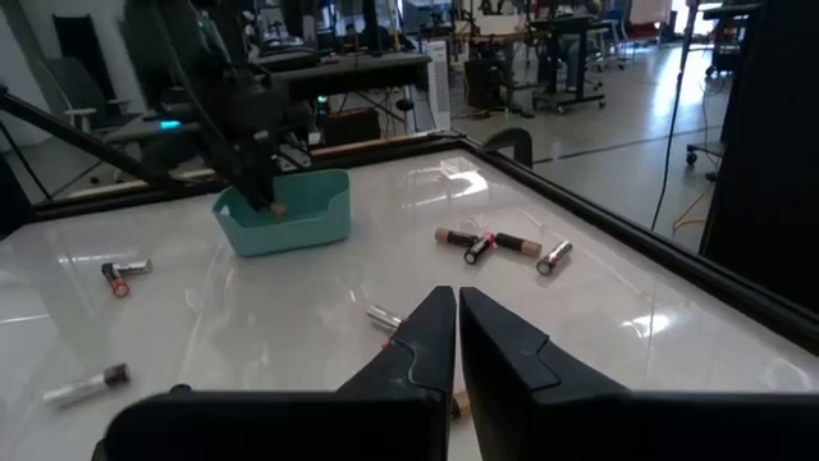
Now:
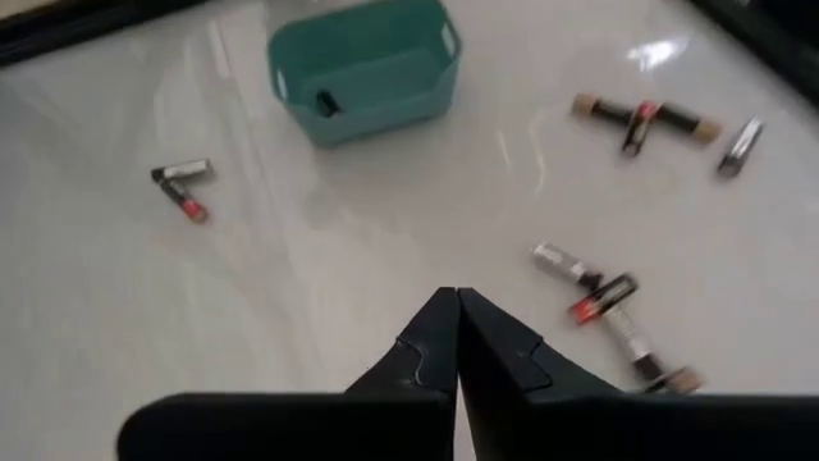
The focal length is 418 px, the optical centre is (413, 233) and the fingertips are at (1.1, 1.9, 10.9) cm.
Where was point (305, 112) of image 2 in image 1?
[232, 223]
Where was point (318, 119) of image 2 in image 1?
[241, 229]
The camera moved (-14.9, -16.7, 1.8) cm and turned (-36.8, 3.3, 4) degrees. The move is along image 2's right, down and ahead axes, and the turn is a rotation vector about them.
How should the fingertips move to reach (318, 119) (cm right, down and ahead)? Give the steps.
Same point in image 1: (241, 229)
Lens distortion: small
Corrected for the turn = (241, 229) rotated by (36.8, -3.3, -4) degrees = (153, -72)
Disparity in y = -72 - 119 = -191 px
Pixels from centre = -72 - 233 = -305 px
Depth = (focal length * move down - pixels from centre * move ahead) / disparity = (418 * (-16.7) - (-305) * 1.8) / (-191) = (-6980.6 - (-549)) / (-191) = -6431.6 / (-191) = 33.7 cm
Right of the camera = (x - centre x) * depth / focal length = (318 - 413) * 33.7 / 418 = -7.7 cm
Down from the camera = (y - centre y) * depth / focal length = (119 - 233) * 33.7 / 418 = -9.2 cm
From the fingertips = (right, down, depth) - fingertips = (-7.7, -9.2, 33.7) - (1.1, 1.9, 10.9) = (-8.8, -11.1, 22.8) cm
Between the fingers? no
